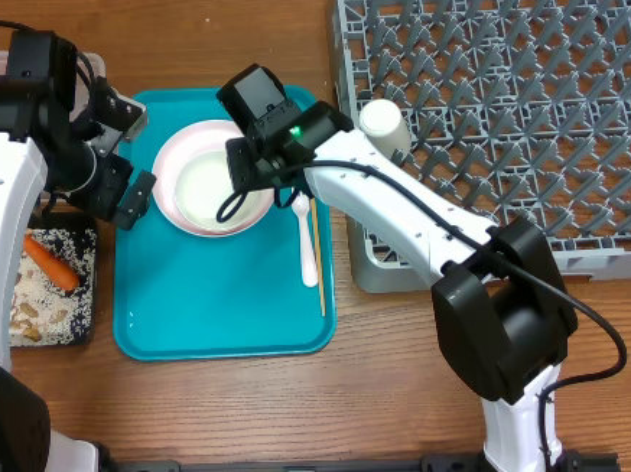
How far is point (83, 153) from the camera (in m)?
0.63
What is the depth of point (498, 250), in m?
0.50
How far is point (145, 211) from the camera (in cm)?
75.4
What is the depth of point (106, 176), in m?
0.68
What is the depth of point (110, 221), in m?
0.69
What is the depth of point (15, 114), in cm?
50.1
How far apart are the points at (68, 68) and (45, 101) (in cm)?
10.3
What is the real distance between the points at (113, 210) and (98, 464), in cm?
26.2
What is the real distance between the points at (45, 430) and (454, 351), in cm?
31.8
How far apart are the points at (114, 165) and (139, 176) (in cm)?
3.2
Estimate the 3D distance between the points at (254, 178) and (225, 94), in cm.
13.4
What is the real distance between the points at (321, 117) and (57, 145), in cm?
23.8
